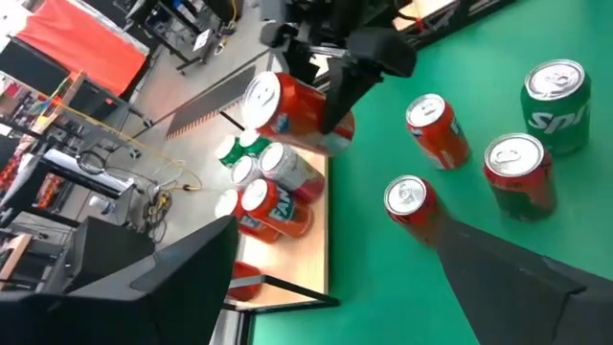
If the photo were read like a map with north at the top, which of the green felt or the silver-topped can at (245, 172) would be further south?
the green felt
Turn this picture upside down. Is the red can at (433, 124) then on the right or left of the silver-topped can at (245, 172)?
left
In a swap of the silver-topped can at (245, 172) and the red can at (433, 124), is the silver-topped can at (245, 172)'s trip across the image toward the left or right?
right
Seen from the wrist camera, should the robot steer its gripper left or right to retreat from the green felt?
left
